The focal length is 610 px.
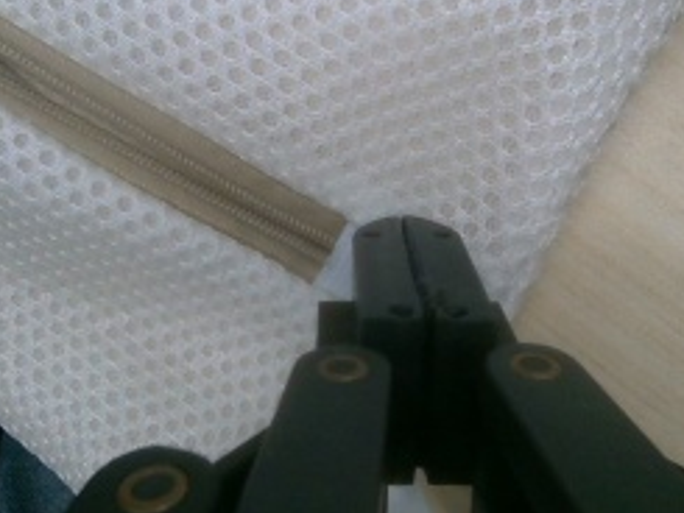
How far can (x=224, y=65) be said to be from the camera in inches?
4.32

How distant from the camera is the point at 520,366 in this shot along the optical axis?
0.213ft

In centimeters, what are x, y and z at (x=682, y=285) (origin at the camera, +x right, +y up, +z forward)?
(6.0, -0.5, 10.6)

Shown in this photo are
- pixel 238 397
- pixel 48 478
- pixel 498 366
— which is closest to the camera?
pixel 498 366

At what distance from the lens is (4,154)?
112 millimetres

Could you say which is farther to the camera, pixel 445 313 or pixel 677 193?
pixel 677 193

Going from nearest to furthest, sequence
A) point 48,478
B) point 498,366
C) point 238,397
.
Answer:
point 498,366 → point 238,397 → point 48,478

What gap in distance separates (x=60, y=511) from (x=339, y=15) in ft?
0.602

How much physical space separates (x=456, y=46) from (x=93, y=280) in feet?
0.256

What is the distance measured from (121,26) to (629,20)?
0.298 ft

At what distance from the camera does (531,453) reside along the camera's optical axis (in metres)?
0.055

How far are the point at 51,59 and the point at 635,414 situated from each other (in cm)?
12.5

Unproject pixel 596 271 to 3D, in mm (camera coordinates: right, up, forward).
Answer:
(46, -3, 109)

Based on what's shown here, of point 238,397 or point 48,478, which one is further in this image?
point 48,478

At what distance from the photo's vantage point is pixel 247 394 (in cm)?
9.8

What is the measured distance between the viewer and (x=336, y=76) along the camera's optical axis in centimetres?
10.7

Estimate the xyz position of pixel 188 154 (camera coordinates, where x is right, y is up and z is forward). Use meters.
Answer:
(-0.028, 0.019, 0.112)

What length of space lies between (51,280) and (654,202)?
0.370 feet

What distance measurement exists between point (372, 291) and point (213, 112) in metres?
0.056

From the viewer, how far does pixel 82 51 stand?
113 millimetres

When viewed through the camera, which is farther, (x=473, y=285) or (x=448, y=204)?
(x=448, y=204)

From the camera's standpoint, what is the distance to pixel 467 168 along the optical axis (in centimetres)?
10.4

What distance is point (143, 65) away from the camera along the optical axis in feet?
0.367
